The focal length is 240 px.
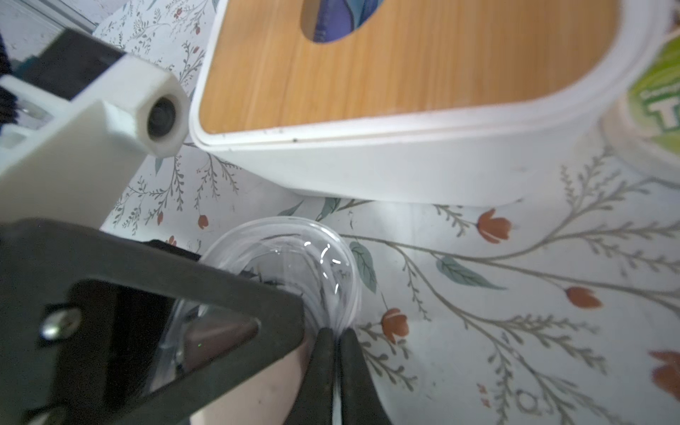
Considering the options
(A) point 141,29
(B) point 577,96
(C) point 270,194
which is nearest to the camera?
(B) point 577,96

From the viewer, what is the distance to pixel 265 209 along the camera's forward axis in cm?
14.7

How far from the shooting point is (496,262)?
8.9 cm

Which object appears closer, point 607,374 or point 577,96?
point 577,96

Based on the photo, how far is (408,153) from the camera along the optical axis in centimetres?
5.9

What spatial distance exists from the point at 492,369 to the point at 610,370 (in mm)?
31

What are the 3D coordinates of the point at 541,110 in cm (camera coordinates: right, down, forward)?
(3.6, -1.6, 4.1)

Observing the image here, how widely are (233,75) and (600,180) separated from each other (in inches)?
5.21

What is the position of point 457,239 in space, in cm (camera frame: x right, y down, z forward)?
(4.9, 1.2, 9.6)

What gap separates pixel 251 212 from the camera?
5.99 inches

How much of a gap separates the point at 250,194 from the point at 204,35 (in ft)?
0.606

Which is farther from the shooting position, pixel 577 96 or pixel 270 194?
pixel 270 194

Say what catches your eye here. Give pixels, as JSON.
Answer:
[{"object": "white box", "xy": [405, 173]}, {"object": "clear tub", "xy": [294, 265]}]

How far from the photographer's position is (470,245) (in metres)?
0.094

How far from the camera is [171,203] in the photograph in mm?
195

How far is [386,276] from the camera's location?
106 mm

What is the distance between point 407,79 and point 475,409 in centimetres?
10.2

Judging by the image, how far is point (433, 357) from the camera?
0.299 ft
